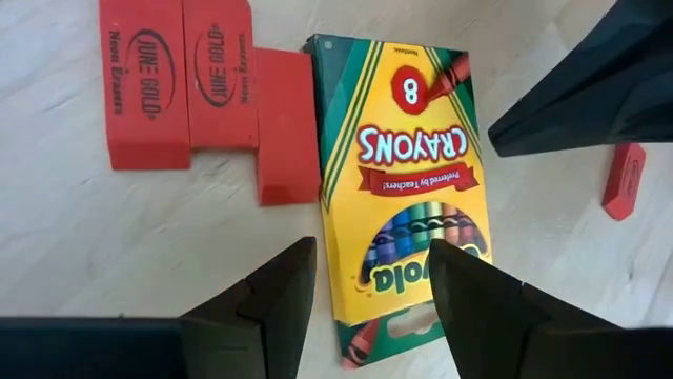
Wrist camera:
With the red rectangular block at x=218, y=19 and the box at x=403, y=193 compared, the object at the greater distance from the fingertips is the red rectangular block.
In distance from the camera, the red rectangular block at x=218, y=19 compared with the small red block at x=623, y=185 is closer.
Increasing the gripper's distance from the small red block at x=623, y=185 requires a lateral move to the left.
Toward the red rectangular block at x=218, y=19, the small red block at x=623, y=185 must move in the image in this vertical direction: up.
